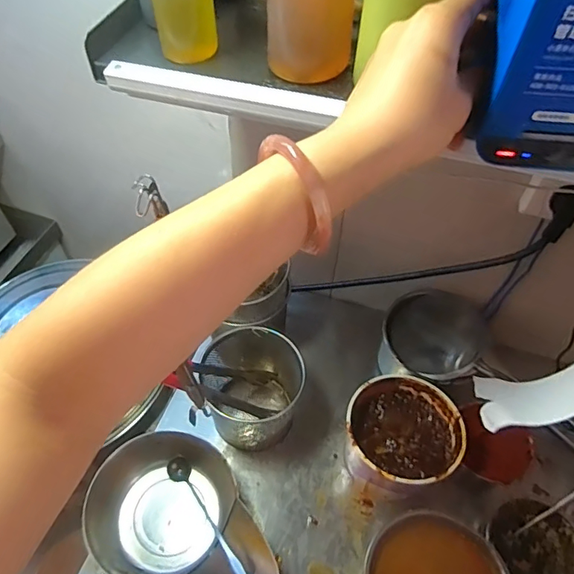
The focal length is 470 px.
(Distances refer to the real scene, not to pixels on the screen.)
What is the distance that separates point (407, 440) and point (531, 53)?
55.2 cm

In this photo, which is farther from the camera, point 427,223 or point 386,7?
point 427,223

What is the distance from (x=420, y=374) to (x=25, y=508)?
27.04 inches

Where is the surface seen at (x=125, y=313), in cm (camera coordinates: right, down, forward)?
(-8.2, 1.3, 23.2)

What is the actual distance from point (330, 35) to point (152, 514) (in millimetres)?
684

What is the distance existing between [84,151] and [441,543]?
170.3 cm

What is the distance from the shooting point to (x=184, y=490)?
29.05 inches

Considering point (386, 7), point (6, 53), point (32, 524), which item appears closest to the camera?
point (32, 524)

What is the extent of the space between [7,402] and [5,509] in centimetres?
4.7

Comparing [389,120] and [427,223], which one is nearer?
[389,120]

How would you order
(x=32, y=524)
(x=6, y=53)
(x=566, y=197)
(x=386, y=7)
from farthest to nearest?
(x=6, y=53)
(x=566, y=197)
(x=386, y=7)
(x=32, y=524)

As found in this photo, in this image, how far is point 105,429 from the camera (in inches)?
10.09

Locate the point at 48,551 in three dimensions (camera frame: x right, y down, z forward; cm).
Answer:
(-59.7, 66.1, 109.6)

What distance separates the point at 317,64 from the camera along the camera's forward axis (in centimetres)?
38.0

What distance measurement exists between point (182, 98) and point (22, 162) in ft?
4.963

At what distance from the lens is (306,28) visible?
0.363 meters

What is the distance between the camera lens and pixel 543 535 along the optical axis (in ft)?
2.225

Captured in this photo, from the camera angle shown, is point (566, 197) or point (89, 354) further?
point (566, 197)

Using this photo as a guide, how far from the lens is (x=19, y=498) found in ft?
0.651

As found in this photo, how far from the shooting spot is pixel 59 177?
5.669 ft

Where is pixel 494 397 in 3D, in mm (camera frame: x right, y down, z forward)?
(151, 82, 357)

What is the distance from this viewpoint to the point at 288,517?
0.711 m

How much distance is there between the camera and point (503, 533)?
672 millimetres
